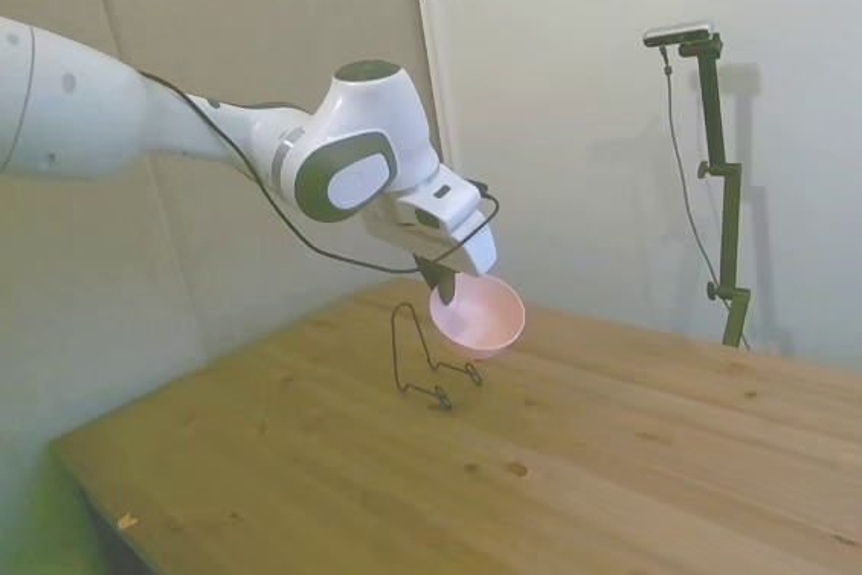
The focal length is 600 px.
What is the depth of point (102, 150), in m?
0.433
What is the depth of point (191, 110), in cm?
57.6
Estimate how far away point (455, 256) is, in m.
0.703
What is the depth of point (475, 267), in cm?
68.6
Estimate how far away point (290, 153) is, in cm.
58.0
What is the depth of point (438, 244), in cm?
71.0
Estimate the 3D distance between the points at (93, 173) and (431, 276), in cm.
42.4
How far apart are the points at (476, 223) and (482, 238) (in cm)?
2.0
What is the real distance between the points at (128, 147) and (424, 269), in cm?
40.2
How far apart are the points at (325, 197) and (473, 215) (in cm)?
17.5
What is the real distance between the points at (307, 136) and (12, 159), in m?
0.232
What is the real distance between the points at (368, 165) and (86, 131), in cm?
23.7
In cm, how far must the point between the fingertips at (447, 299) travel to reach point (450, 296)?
1.4
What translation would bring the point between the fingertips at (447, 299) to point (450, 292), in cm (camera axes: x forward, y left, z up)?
-1.7, -0.5, 1.3
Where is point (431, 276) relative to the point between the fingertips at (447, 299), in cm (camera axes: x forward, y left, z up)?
-3.4, 2.0, 3.5
